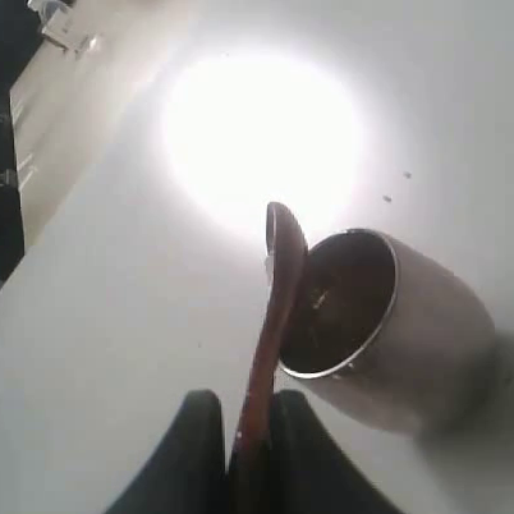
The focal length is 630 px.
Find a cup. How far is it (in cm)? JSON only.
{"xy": [382, 326], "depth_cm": 21.9}
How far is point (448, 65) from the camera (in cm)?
38.7
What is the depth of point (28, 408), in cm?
64.7
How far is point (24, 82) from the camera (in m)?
2.02
